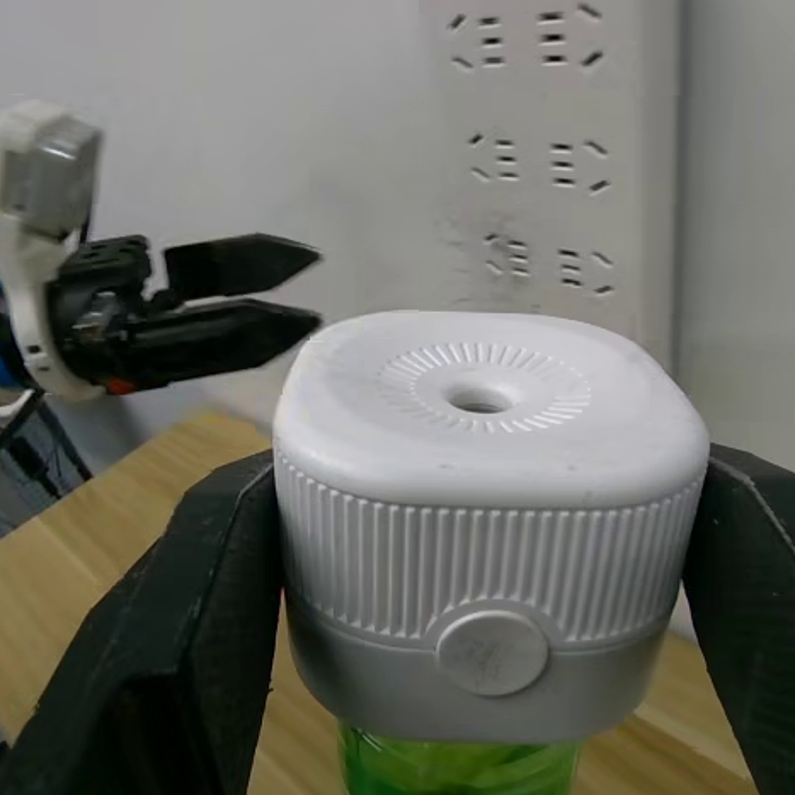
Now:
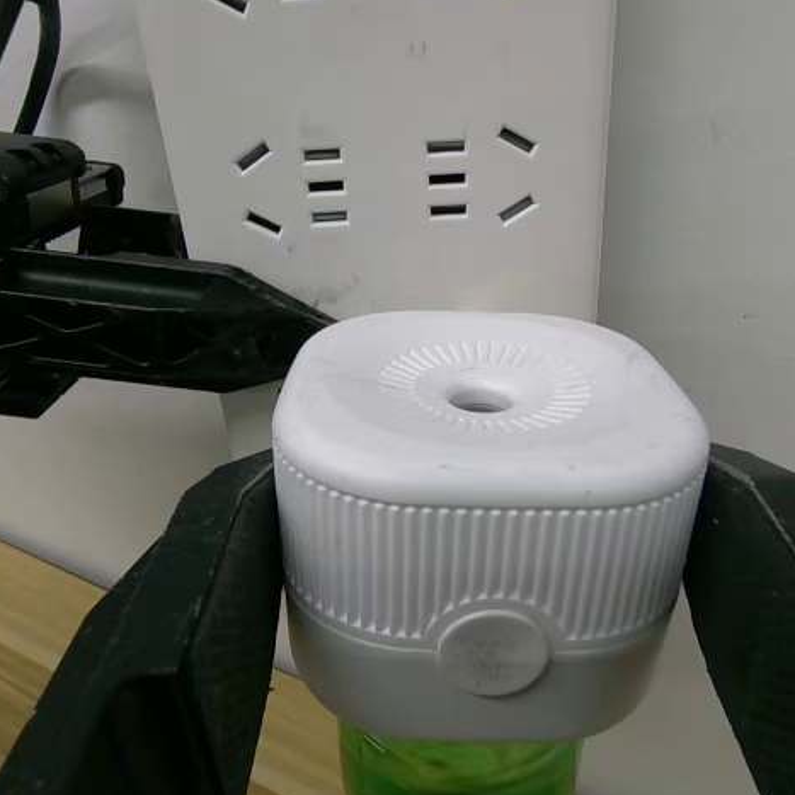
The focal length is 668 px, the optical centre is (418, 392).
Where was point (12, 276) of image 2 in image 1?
moved
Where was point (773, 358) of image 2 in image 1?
out of view
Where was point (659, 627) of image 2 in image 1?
on the gripper
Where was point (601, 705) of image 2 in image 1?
on the gripper
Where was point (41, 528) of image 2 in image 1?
hidden
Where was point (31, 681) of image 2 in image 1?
hidden
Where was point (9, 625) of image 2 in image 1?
hidden
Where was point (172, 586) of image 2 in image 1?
on the gripper
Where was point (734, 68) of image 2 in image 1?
out of view
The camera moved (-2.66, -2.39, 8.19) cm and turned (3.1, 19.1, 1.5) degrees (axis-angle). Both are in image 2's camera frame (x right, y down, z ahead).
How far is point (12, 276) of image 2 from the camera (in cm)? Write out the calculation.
Same point in image 1: it moved, so can't triangulate
Estimated depth ≈ 12.7 cm
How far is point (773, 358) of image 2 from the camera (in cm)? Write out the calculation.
Same point in image 1: out of view, so can't triangulate
Estimated depth ≈ 18.2 cm
